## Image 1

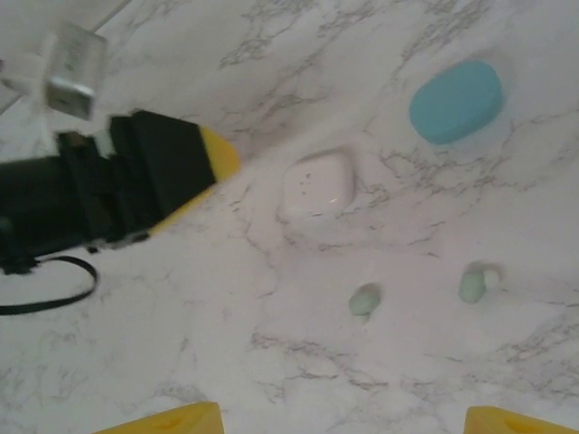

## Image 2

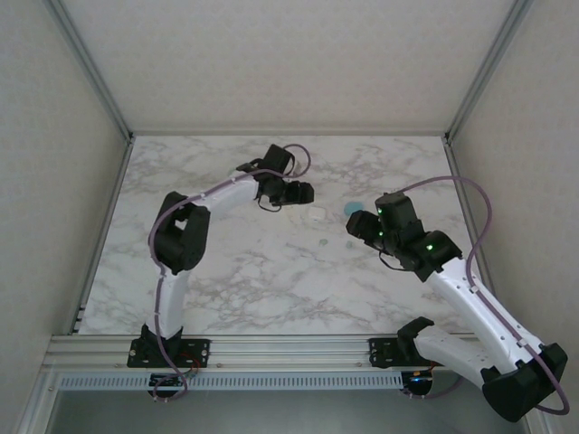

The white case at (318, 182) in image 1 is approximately 6.0 centimeters in width.
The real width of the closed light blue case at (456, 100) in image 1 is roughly 5.8 centimeters.
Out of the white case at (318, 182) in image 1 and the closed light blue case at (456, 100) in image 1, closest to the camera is the closed light blue case.
